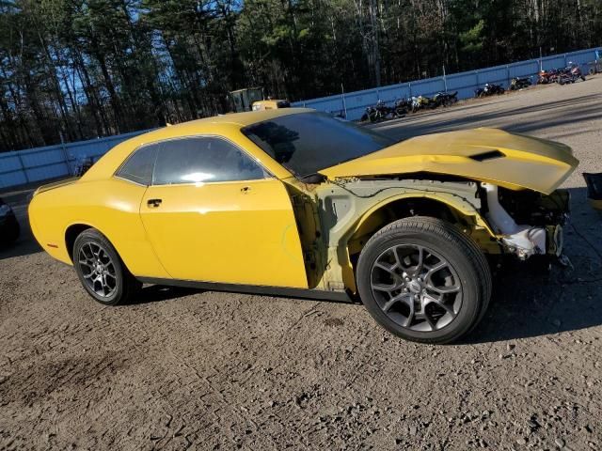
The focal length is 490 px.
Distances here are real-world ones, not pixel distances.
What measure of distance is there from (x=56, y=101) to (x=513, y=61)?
4835cm

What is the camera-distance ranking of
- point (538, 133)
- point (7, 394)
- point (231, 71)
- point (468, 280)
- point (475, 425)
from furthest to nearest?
1. point (231, 71)
2. point (538, 133)
3. point (7, 394)
4. point (468, 280)
5. point (475, 425)

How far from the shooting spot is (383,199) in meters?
3.04

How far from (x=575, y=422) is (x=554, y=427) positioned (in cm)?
10

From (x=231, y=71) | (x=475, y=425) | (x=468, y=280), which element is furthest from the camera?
(x=231, y=71)

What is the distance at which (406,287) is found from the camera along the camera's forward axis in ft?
10.0

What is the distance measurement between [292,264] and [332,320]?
0.59 metres

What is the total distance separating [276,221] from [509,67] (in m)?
37.9

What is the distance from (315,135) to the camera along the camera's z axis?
13.1 feet

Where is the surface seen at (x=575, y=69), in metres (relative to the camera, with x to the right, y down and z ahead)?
(17.37, -9.86, 31.19)

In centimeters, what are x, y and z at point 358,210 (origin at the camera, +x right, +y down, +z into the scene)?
(37, -9, 313)

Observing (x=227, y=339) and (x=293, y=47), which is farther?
(x=293, y=47)

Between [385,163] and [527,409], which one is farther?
[385,163]

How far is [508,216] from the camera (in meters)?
2.94

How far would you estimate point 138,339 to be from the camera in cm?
392

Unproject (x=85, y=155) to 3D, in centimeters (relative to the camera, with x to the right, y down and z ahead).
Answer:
(-1082, -351, 2467)

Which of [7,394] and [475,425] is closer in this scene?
[475,425]

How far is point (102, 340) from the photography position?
13.2ft

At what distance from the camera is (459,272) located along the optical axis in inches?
111

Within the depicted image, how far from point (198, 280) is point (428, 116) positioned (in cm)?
2302

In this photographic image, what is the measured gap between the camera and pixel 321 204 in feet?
10.7

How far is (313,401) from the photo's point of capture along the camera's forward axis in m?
2.76

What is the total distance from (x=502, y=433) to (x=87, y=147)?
26429mm
